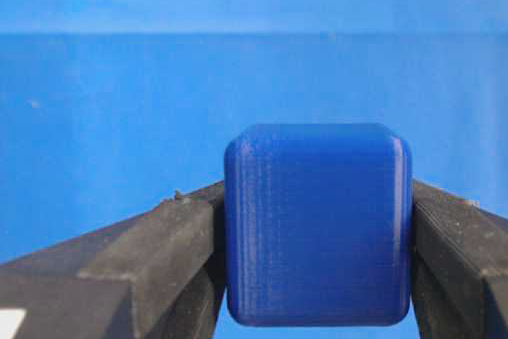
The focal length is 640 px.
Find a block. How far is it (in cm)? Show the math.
Position in the image: (318, 194)
Endpoints: (318, 124), (318, 325)
Size in pixels = 325 - 124 = 201 px
Physical size: about 4.2 cm
Distance = focal length * physical size / size in pixels = 640 * 4.2 / 201 = 13.4 cm
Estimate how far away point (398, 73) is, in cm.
36.0
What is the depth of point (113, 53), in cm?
35.6
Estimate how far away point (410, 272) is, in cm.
13.3
